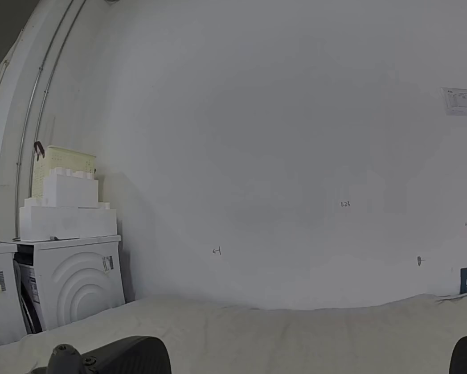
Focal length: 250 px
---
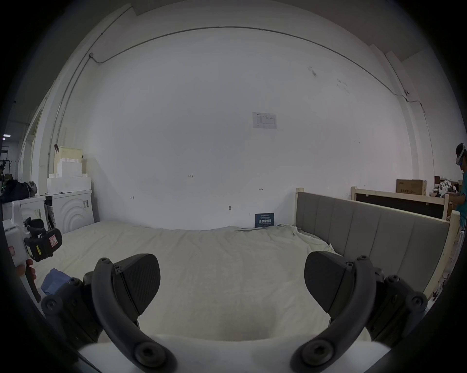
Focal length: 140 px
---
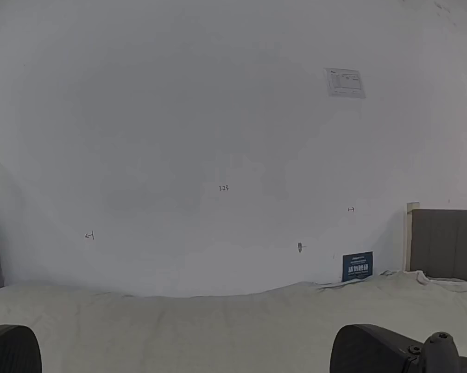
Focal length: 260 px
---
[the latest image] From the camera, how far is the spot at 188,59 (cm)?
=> Approximately 119.4 cm.
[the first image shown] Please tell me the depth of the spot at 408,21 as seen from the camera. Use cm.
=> Looks like 101.9 cm.
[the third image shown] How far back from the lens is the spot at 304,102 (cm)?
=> Its depth is about 122.7 cm.
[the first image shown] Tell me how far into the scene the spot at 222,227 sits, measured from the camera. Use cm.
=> The spot at 222,227 sits about 127.4 cm away.
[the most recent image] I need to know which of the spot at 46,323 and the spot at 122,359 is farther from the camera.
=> That would be the spot at 46,323.
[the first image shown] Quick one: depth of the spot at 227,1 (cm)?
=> Somewhere near 149.5 cm.
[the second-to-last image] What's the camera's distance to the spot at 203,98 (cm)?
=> Close to 112.8 cm.
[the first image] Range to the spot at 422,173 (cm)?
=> The spot at 422,173 sits about 92.6 cm away.
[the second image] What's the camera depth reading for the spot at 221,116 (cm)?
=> The camera is 114.9 cm from the spot at 221,116.
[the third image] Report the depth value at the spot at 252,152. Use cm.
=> 118.9 cm from the camera.
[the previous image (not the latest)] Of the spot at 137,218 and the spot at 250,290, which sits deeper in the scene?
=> The more distant is the spot at 137,218.
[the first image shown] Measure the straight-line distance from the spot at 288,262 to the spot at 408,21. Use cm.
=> Around 151.6 cm.
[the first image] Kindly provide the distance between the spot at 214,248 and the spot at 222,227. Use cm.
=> My estimate is 12.1 cm.
